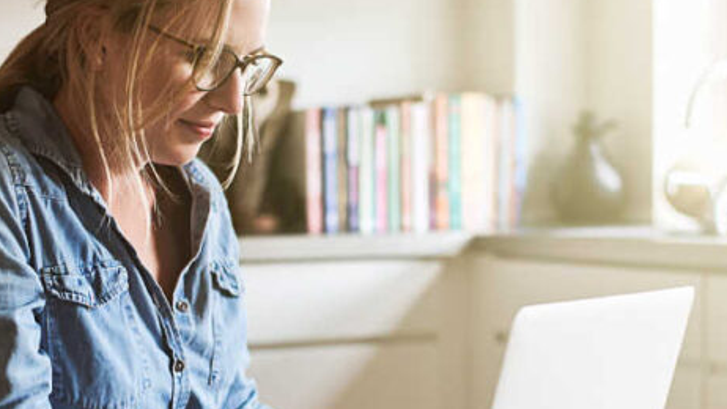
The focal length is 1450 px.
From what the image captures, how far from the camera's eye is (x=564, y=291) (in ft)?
11.1

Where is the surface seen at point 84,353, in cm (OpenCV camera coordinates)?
(-27, 14, 142)

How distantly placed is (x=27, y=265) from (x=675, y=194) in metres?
2.40

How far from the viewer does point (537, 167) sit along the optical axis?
4114 mm

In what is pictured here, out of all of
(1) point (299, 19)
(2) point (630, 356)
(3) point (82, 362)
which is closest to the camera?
(2) point (630, 356)

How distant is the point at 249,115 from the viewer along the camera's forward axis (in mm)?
1986

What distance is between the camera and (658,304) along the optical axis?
1.20 metres

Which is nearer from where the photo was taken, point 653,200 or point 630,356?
point 630,356

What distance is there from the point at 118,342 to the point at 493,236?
2.24 metres

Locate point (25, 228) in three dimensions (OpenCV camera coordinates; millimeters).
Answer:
(-319, 23, 1385)

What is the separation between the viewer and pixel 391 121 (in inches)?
146

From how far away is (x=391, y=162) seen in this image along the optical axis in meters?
3.72

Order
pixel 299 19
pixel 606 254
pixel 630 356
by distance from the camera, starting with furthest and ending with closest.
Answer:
pixel 299 19 → pixel 606 254 → pixel 630 356

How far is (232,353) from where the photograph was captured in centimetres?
164

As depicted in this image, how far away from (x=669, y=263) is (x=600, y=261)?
0.77 ft

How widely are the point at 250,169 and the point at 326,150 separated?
20 cm

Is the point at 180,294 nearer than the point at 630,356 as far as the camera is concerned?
No

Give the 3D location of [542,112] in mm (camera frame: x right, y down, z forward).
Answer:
(501, -258, 4079)

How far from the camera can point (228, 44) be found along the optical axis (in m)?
1.47

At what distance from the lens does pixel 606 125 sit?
392cm

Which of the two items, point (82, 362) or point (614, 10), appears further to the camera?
point (614, 10)

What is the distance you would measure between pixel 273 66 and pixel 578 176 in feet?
7.98

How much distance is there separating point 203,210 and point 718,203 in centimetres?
191
